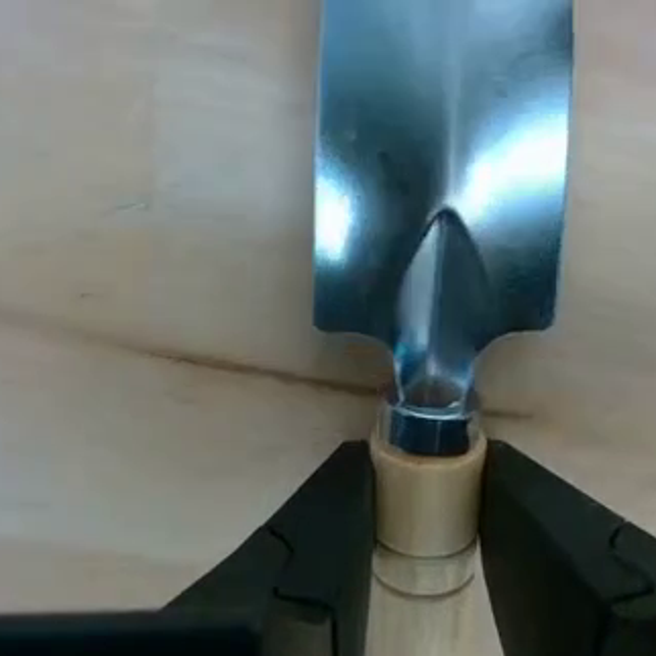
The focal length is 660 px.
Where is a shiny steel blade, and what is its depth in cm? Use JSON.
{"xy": [443, 70], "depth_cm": 8.1}
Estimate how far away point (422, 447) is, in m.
0.090
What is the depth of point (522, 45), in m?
0.081
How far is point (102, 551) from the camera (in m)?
0.108
